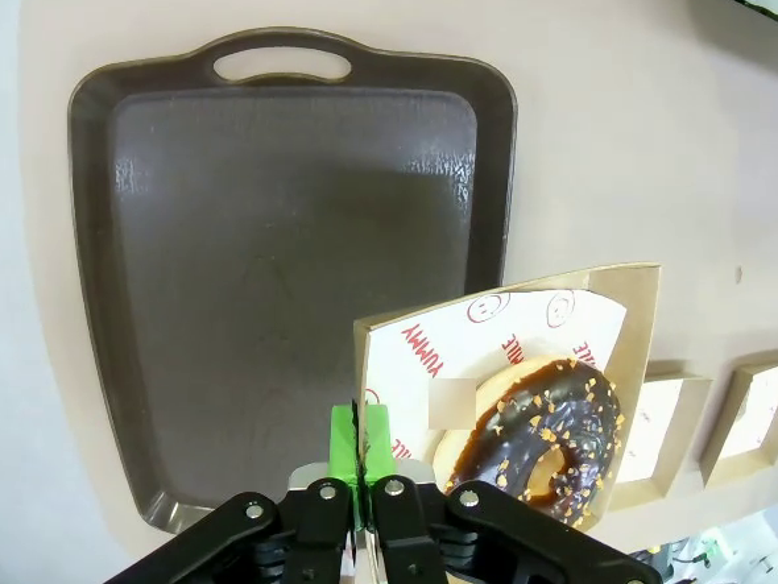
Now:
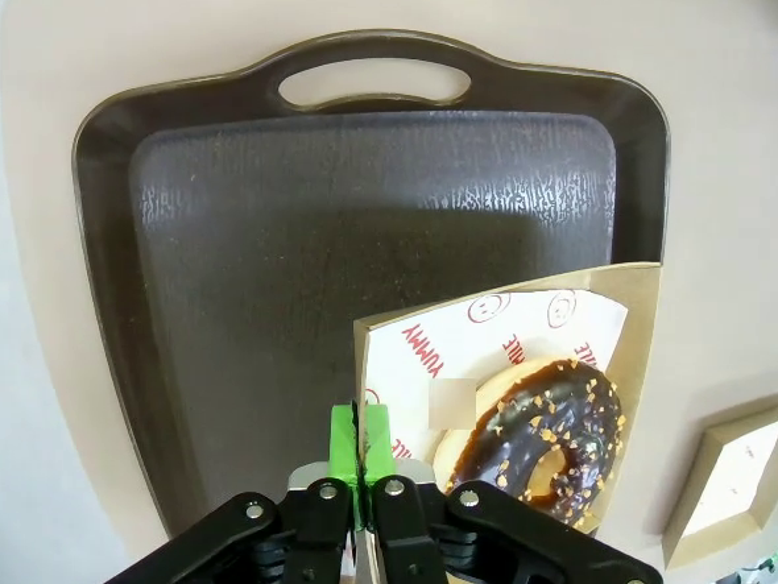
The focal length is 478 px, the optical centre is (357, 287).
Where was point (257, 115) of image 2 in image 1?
[199, 86]
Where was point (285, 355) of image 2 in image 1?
[209, 267]
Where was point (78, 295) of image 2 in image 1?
[61, 217]
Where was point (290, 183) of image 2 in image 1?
[219, 137]
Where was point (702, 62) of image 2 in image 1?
[571, 50]
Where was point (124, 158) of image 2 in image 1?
[104, 114]
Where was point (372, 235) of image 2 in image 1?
[276, 177]
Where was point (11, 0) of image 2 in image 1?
out of view
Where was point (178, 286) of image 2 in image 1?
[135, 210]
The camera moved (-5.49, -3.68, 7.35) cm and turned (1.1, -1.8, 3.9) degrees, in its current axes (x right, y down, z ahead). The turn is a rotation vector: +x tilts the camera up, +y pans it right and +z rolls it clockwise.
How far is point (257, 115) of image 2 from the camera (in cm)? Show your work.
Match in image 1: (199, 86)
Lens distortion: too large to triangulate
Depth by eye ≈ 21.1 cm
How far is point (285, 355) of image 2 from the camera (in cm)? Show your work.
Match in image 1: (209, 267)
Lens distortion: small
Corrected for the turn = (209, 267) rotated by (-1.1, 1.8, -3.9) degrees = (225, 286)
Parallax in y = 286 - 355 = -69 px
Pixels from centre = 286 - 287 = -1 px
Depth = (focal length × move down - pixels from centre × move ahead) / parallax = (478 × (-3.68) - (-1) × 7.35) / (-69) = (-1759.04 - (-7.35)) / (-69) = -1751.69 / (-69) = 25.4 cm
